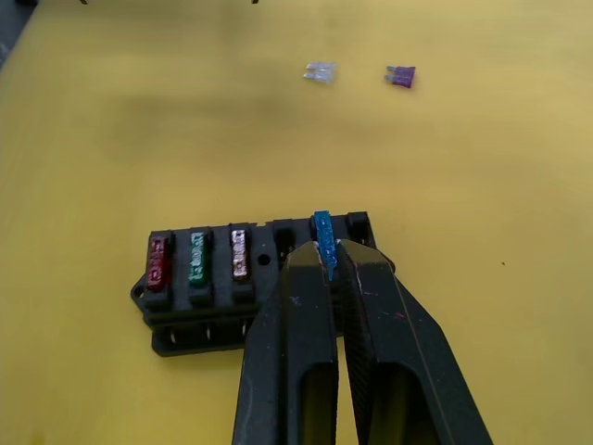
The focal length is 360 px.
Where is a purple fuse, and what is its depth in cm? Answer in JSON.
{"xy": [401, 75], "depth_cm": 23.3}
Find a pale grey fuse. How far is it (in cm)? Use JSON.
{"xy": [319, 71], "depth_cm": 23.6}
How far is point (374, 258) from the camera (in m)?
0.081
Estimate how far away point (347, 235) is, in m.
0.148
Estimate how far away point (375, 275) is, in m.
0.075
